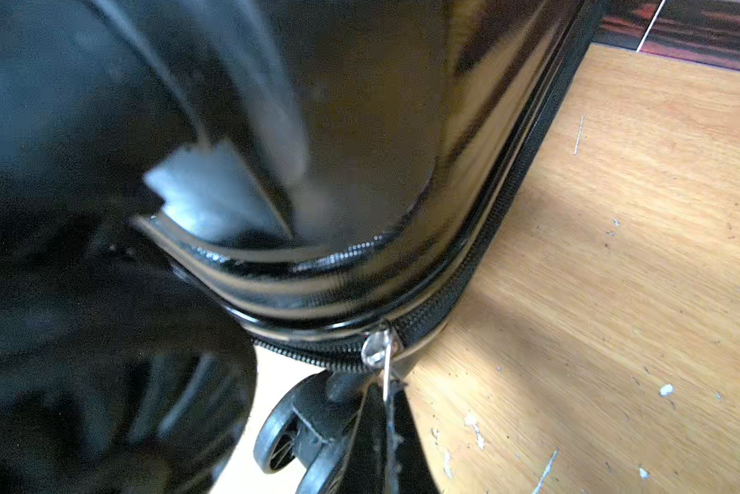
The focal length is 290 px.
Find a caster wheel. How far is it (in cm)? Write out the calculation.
Pixel: (280, 430)
Endpoints: (261, 428), (297, 432)
Apparent size = sqrt((297 - 261)^2 + (432 - 428)^2) = 36 px
Actual size: about 1.8 cm
Depth = focal length * actual size / apparent size = 290 * 1.8 / 36 = 14.5 cm
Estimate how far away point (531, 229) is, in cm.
23.2
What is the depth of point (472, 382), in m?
0.183
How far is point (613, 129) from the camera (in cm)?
27.4
